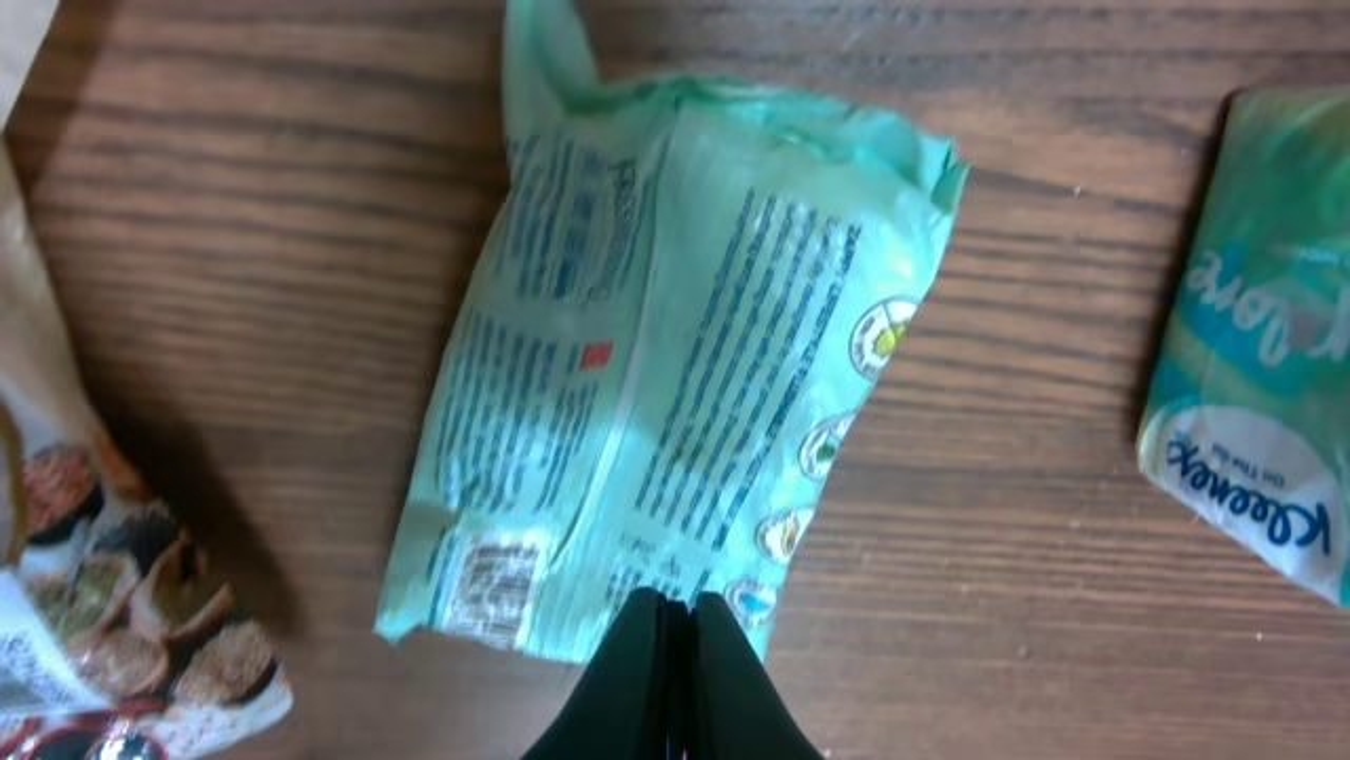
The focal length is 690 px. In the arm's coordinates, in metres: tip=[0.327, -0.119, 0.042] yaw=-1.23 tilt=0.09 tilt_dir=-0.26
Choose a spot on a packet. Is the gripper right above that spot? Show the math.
Packet: at (705, 273)
Going straight down, the gripper lands at: (667, 542)
Gap right in the picture ≈ 0.006 m
Gap up in the picture ≈ 0.046 m
Picture right, in the arm's axes = (cos(yaw), sin(yaw)) = (cos(-1.23), sin(-1.23)) = (0.334, -0.942)
Picture up, in the arm's axes = (-sin(yaw), cos(yaw)) = (0.942, 0.334)
Move = gap right × picture right + gap up × picture up = 0.006 × (0.334, -0.942) + 0.046 × (0.942, 0.334) = (0.045, 0.010) m
New position = tip + move = (0.327, -0.119) + (0.045, 0.010) = (0.372, -0.109) m
Length of the move = √(0.045² + 0.010²) = 0.046 m
Lined up (within 0.02 m)? 0.046 ≥ 0.02, so no
